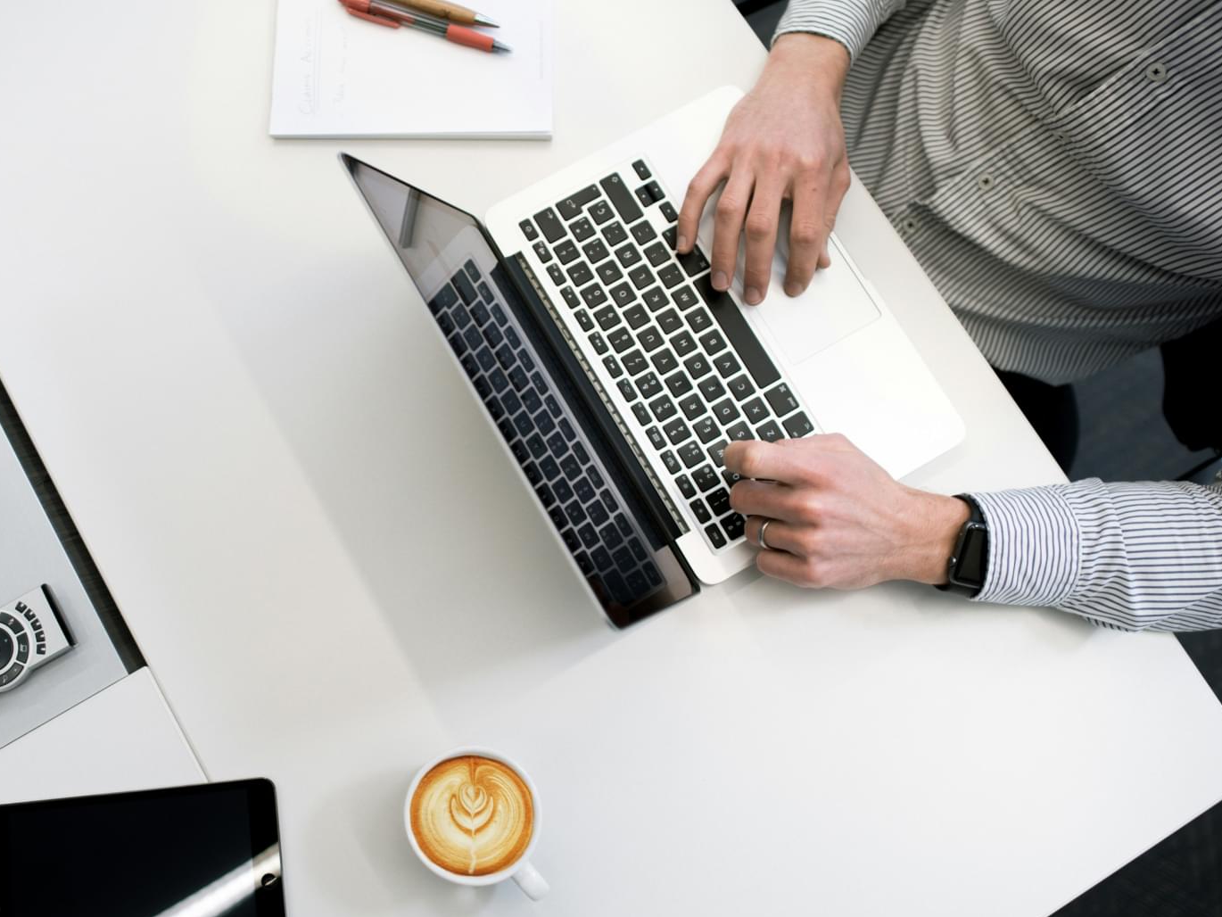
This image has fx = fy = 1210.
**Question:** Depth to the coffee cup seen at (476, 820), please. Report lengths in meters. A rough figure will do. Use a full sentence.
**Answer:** Relative to the camera, the coffee cup seen at (476, 820) sits at a depth of 0.74 meters.

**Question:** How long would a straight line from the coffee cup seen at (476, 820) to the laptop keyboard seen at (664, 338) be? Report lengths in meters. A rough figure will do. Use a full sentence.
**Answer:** A straight line from the coffee cup seen at (476, 820) to the laptop keyboard seen at (664, 338) would be 0.33 meters long.

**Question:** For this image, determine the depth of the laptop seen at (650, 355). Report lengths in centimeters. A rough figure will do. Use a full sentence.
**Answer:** The camera sees the laptop seen at (650, 355) at a depth of 80 centimeters.

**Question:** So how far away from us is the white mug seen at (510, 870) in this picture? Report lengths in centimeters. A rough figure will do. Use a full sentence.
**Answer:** In this image, the depth of the white mug seen at (510, 870) is roughly 71 centimeters.

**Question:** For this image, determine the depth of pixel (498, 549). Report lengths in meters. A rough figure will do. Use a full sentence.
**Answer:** From where the picture was taken, pixel (498, 549) is about 0.82 meters away.

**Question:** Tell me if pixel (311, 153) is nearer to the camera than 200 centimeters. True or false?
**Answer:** true

